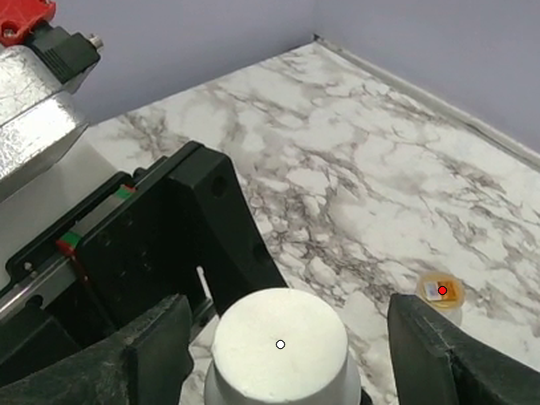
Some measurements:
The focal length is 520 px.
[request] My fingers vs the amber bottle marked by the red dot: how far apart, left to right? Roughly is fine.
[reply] Right by 11 cm.
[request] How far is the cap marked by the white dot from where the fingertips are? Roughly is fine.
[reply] ~1 cm.
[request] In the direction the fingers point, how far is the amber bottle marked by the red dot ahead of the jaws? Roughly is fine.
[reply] ~15 cm.
